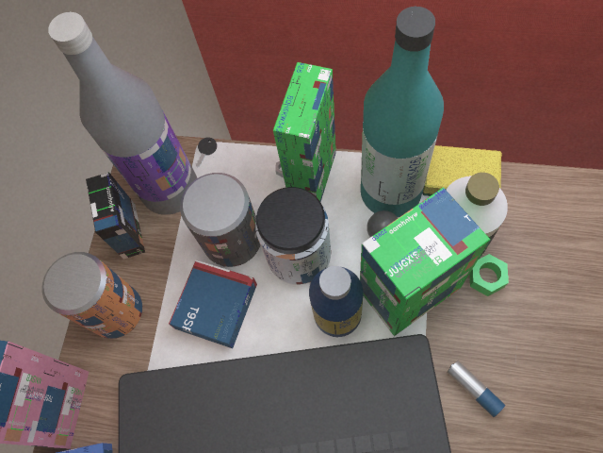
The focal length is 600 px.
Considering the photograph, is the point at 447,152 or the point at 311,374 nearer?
the point at 311,374

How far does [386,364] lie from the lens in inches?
25.59

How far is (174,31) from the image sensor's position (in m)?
1.695

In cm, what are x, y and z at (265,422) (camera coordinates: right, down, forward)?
(-3.9, 20.9, 63.7)

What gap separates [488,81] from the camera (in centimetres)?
110.5

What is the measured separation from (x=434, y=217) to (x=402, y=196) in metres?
0.121

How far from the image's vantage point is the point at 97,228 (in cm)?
65.1

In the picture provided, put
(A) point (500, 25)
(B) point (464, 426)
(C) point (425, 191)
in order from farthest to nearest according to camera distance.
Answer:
(A) point (500, 25) → (C) point (425, 191) → (B) point (464, 426)

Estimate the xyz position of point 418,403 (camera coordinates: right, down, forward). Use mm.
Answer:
(124, 187, 632)

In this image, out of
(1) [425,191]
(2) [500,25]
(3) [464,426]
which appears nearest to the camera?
(3) [464,426]

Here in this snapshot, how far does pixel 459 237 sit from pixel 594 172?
0.293 m

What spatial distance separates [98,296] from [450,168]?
42.3cm

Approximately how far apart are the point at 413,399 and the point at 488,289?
0.486 ft

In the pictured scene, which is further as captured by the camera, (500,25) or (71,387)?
(500,25)

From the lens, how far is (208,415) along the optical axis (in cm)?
64.4

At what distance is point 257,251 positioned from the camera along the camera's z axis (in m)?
0.724

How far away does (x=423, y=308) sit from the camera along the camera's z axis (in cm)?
63.3

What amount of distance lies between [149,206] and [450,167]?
370 millimetres

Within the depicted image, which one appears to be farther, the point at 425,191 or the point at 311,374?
the point at 425,191

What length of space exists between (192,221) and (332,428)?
26.3cm

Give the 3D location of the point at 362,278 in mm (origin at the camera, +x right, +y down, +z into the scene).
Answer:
(65, 56, 640)

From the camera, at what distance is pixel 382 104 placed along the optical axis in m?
0.541

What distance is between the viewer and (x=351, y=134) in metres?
1.343
